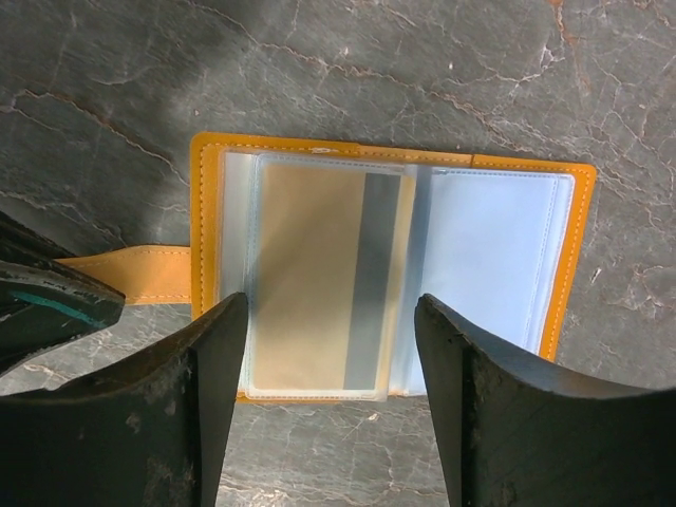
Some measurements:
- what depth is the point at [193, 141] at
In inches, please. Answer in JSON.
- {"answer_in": 5.6}
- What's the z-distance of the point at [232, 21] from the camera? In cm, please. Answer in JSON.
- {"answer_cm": 13.4}
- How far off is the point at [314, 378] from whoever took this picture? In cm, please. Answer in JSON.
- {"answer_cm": 16.7}
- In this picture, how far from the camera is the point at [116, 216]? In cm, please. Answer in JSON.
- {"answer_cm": 14.3}
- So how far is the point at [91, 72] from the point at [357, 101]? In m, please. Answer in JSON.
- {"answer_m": 0.087}
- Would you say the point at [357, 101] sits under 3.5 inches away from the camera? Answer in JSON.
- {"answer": false}
